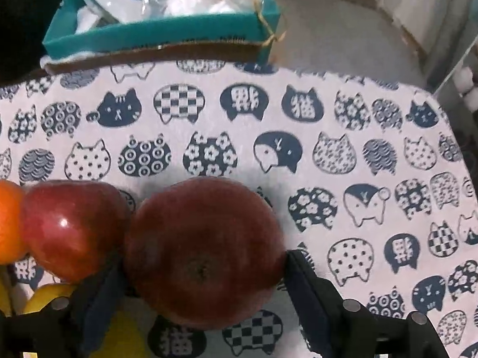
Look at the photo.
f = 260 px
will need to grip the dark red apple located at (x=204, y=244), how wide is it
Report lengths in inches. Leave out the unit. 2.6
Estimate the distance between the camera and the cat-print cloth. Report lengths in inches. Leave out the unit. 7.6
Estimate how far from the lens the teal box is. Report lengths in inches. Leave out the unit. 12.0
